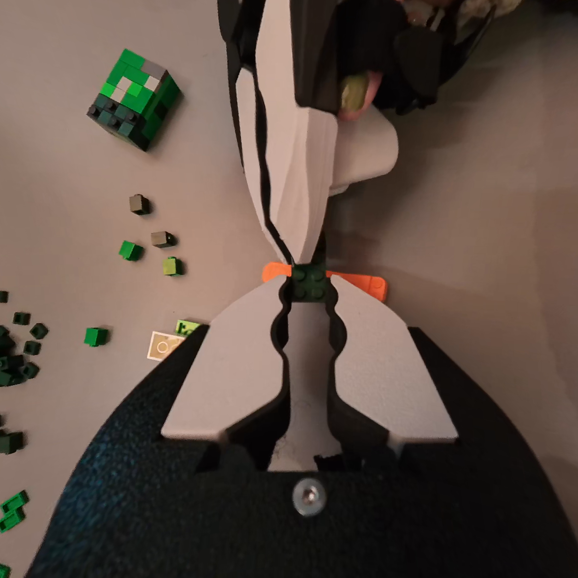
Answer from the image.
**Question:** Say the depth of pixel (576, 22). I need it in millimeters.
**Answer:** approximately 164 mm

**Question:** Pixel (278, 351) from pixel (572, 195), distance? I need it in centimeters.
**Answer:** approximately 19.4 cm

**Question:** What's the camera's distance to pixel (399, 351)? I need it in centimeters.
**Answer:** approximately 8.3 cm

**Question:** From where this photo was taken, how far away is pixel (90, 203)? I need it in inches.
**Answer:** approximately 8.0 in

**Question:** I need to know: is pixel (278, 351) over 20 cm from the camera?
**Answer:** no

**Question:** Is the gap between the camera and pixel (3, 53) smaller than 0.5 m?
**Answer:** yes

